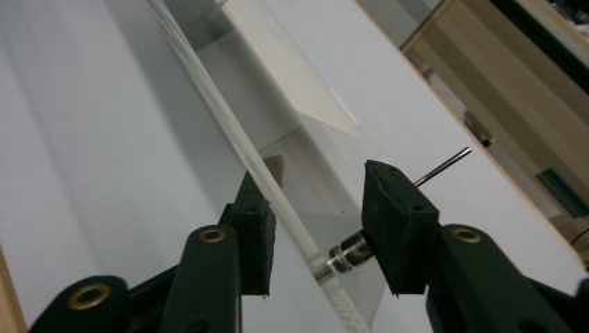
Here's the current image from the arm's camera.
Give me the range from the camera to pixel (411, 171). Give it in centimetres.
32.0

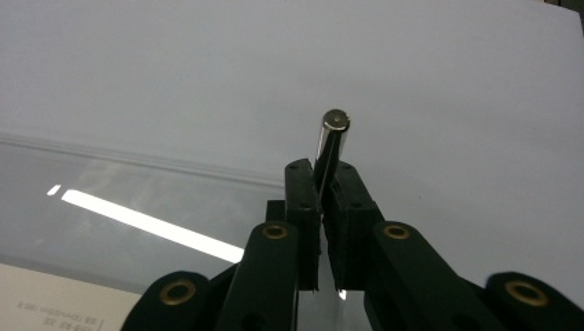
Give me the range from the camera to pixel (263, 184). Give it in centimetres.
13.2

